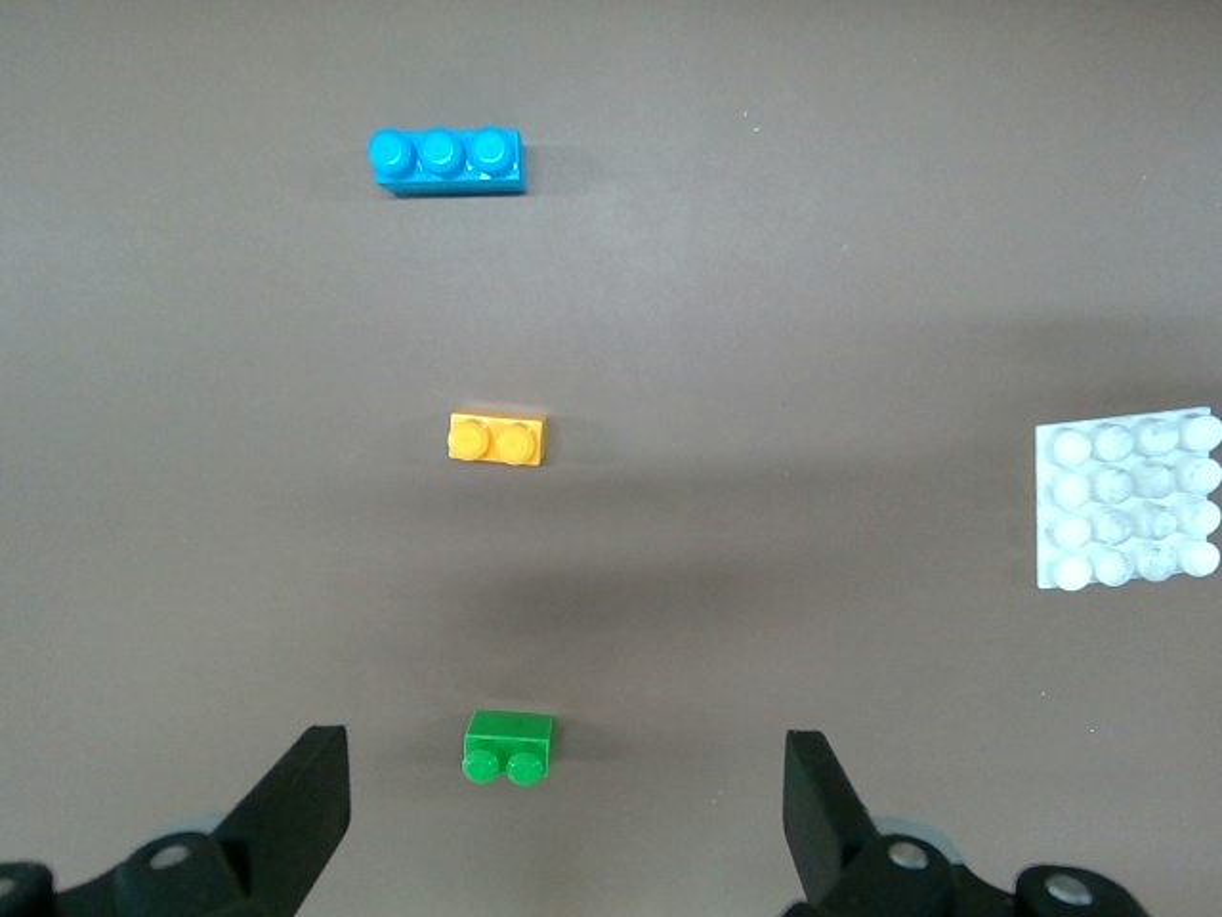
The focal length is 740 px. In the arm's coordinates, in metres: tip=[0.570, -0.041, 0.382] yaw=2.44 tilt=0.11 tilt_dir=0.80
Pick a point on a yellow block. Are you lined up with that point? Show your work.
Yellow block: at (482, 438)
Where the gripper would land: (606, 445)
Offset right in the image: about -0.082 m
Offset up in the image: about 0.015 m
Image right, in the arm's axes = (cos(yaw), sin(yaw)) = (cos(2.44), sin(2.44)) = (-0.764, 0.645)
Image up, in the arm's axes = (-sin(yaw), cos(yaw)) = (-0.645, -0.764)
Move = offset right * image right + offset up * image up = -0.082 * (-0.764, 0.645) + 0.015 * (-0.645, -0.764) = (0.053, -0.064) m
Target = tip + move = (0.570, -0.041) + (0.053, -0.064) = (0.623, -0.105) m
Distance to move = sqrt(0.053^2 + (-0.064)^2) = 0.083 m
Lined up (within 0.02 m)? 0.083 >= 0.02, so no
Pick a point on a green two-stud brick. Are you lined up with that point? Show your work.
Green two-stud brick: at (506, 744)
Where the gripper would land: (606, 445)
Offset right in the image: about -0.078 m
Offset up in the image: about -0.215 m
Image right, in the arm's axes = (cos(yaw), sin(yaw)) = (cos(2.44), sin(2.44)) = (-0.764, 0.645)
Image up, in the arm's axes = (-sin(yaw), cos(yaw)) = (-0.645, -0.764)
Move = offset right * image right + offset up * image up = -0.078 * (-0.764, 0.645) + (-0.215) * (-0.645, -0.764) = (0.198, 0.114) m
Target = tip + move = (0.570, -0.041) + (0.198, 0.114) = (0.768, 0.073) m
Distance to move = sqrt(0.198^2 + 0.114^2) = 0.228 m
Lined up (within 0.02 m)? 0.228 >= 0.02, so no
